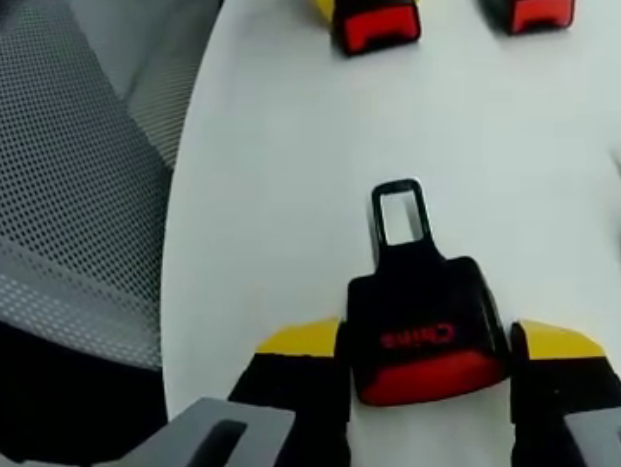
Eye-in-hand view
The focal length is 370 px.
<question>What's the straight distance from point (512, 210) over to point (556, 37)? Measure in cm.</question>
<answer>13.7 cm</answer>
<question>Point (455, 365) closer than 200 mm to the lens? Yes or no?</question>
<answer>yes</answer>
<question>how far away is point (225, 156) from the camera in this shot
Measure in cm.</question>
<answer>21.1 cm</answer>
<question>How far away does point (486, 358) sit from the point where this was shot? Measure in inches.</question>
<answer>3.8 in</answer>
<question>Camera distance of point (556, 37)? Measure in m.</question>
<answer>0.169 m</answer>
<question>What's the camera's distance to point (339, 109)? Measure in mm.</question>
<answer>197 mm</answer>
